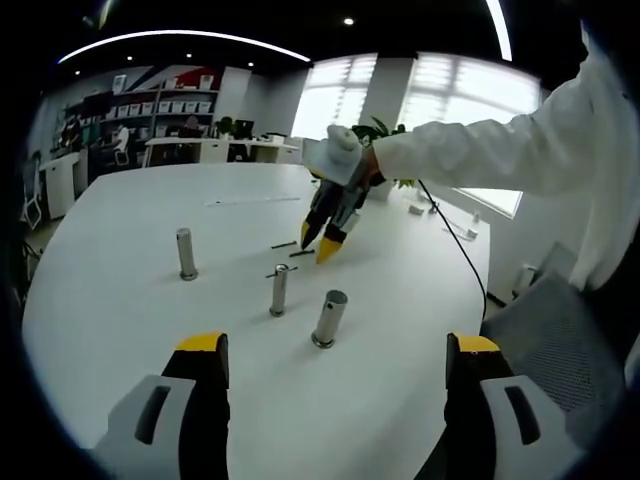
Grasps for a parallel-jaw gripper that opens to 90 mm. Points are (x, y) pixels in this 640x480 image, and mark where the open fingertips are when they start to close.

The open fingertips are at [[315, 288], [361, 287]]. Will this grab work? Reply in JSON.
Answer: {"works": false, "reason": "misses"}

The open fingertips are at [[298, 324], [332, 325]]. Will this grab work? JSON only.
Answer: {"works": false, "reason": "finger_hits_object"}

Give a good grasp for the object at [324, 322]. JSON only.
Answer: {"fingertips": [[309, 312], [349, 326]]}

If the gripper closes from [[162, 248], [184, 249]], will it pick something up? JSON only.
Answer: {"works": false, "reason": "finger_hits_object"}

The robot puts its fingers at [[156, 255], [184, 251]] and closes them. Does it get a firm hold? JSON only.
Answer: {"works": false, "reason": "finger_hits_object"}

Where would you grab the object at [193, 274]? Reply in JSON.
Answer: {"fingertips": [[170, 256], [200, 251]]}

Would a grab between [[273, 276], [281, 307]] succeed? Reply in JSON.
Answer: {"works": true}

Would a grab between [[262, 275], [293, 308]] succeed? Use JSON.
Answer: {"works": true}

